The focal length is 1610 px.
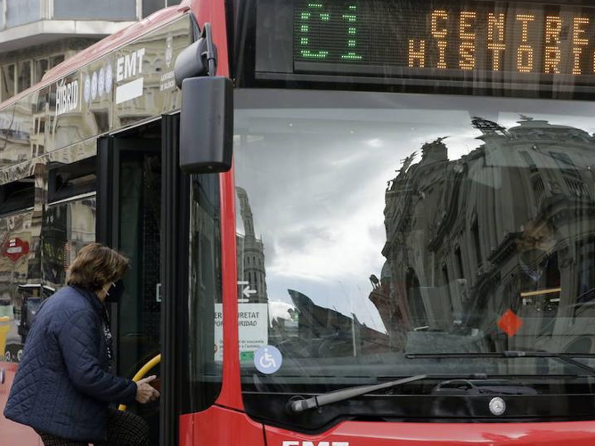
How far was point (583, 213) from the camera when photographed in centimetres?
666

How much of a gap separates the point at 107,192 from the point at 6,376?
2.57 m

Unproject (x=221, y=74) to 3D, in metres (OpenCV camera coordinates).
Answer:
(-0.31, -0.60, 6.56)

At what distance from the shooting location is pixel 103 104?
816 centimetres

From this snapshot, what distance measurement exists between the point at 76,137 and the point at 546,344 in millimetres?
3202

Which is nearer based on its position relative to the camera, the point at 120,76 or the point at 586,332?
the point at 586,332

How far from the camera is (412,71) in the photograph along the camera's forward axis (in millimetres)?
6676

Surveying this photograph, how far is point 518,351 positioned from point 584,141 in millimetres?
975

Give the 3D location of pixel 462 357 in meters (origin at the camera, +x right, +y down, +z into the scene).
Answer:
(0.65, 0.53, 6.38)

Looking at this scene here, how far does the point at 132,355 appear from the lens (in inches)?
318

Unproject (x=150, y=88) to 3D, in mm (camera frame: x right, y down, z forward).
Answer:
(-679, -621, 7441)

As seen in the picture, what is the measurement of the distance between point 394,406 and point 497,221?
876mm

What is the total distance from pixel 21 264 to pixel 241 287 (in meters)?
3.67

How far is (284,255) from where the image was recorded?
646cm

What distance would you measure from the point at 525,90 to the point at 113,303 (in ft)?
8.07

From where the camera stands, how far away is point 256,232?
6.48 metres

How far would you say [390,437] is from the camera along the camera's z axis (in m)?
6.28

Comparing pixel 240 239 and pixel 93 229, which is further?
pixel 93 229

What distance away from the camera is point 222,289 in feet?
21.3

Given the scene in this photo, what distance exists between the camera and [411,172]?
6.57 metres
